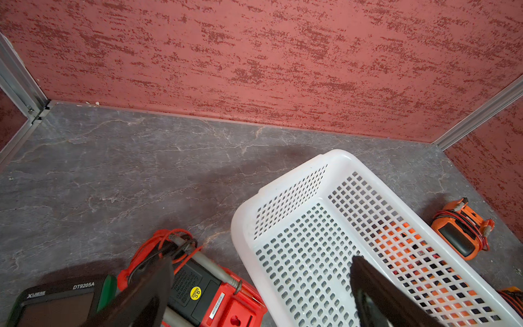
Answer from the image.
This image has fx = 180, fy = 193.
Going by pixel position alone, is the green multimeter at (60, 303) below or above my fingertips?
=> below
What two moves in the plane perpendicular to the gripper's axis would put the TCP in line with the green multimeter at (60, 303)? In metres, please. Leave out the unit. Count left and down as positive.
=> (0.215, 0.129)
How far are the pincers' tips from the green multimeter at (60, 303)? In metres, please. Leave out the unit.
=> 0.256
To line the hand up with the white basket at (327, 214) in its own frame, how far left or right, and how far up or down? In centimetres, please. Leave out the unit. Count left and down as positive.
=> (-13.9, 17.0)
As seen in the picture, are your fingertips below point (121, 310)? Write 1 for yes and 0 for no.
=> 0
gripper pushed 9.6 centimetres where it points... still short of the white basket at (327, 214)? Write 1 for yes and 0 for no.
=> 1
